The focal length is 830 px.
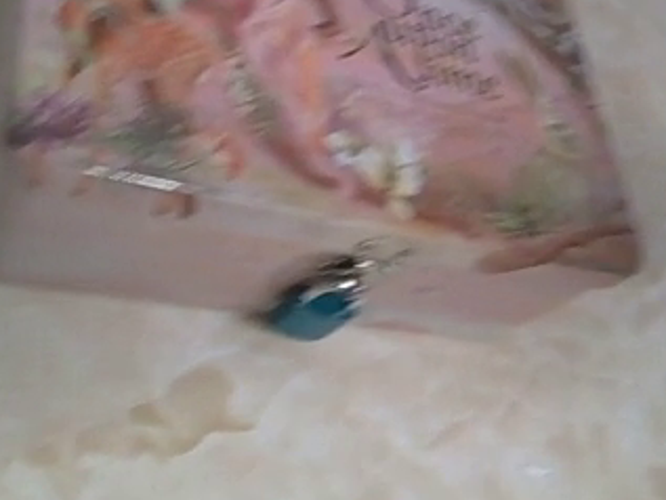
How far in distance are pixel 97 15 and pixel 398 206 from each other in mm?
111

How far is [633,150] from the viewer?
522 millimetres

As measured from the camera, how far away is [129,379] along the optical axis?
29.0cm

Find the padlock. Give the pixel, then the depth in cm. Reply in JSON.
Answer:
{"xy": [318, 301], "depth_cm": 29.3}

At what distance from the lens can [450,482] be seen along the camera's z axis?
343 mm

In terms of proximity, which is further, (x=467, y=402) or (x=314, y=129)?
(x=467, y=402)

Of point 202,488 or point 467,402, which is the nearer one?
point 202,488

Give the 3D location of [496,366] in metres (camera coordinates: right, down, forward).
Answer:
(0.075, 0.053, 0.383)

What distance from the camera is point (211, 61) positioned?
0.837ft

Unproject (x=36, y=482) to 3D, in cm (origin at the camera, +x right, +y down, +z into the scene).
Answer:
(-9.2, 7.2, 26.1)

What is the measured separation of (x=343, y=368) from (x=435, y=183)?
0.307 feet

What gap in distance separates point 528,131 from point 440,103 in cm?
4.3

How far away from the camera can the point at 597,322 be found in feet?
1.421

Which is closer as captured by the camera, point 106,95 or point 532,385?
point 106,95

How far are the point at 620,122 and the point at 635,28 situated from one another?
0.110m

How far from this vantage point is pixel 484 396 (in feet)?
1.219

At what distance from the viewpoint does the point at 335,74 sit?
28.3 centimetres

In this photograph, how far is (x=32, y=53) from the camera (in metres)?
0.222
